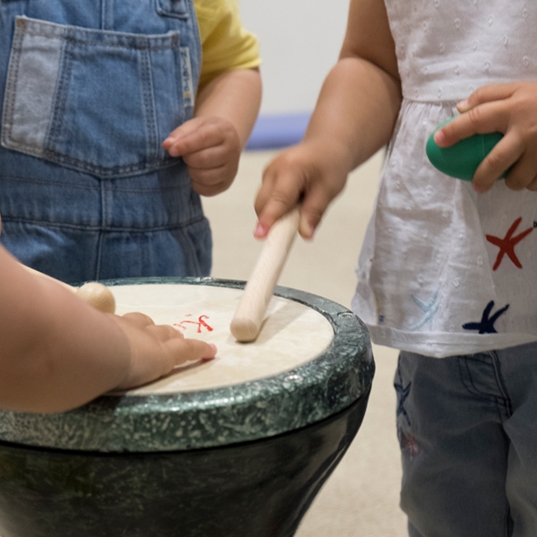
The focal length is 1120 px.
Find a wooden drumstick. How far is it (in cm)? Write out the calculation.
Location: (264, 278)
Opposite edges: (238, 340), (296, 207)
Apparent size = sqrt((296 - 238)^2 + (340 - 207)^2) = 145 px
True size ≈ 11.5 cm
Distance = focal length * true size / apparent size = 1120 * 11.5 / 145 = 88.8 cm
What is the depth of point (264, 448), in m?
0.778
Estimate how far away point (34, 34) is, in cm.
107.7
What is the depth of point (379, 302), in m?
1.057
